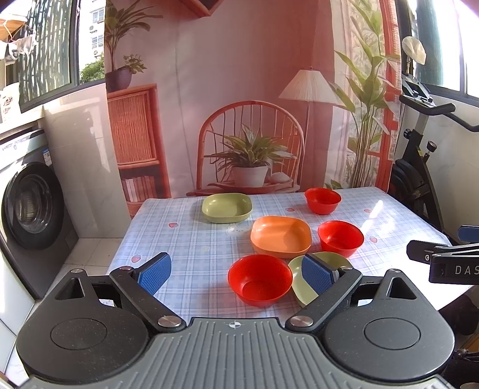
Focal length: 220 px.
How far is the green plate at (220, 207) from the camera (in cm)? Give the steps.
Actual span ≈ 15.0 cm
Edges: (201, 208), (252, 208)
Span in pixels = 252 - 201 = 51 px
Depth = focal length × actual span / span in pixels = 220 × 15.0 / 51 = 64.7 cm
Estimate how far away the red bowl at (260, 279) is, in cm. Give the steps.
Actual span ≈ 10.7 cm
Edges: (238, 296), (281, 260)
Span in pixels = √((281 - 238)² + (296 - 260)²) = 56 px
Depth = focal length × actual span / span in pixels = 220 × 10.7 / 56 = 42.0 cm
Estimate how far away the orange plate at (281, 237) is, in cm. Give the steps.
Actual span ≈ 15.1 cm
Edges: (251, 231), (311, 242)
Span in pixels = √((311 - 251)² + (242 - 231)²) = 61 px
Depth = focal length × actual span / span in pixels = 220 × 15.1 / 61 = 54.5 cm
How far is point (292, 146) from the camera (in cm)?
83.8
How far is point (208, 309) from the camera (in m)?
0.38
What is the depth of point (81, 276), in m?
0.08
